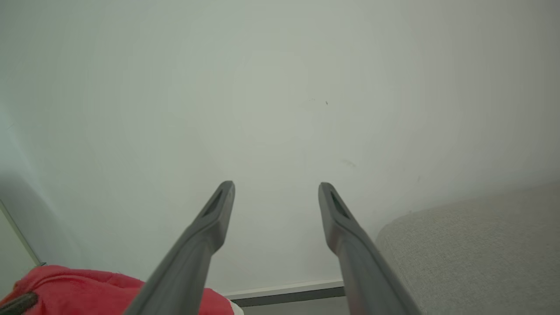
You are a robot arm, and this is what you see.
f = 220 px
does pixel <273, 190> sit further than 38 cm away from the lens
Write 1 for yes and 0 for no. 1
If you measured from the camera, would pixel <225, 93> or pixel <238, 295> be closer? Pixel <225, 93>.
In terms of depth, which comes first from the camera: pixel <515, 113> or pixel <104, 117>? Pixel <515, 113>.
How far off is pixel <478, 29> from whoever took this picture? 41.8 cm.
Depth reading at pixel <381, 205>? 57.6 cm.
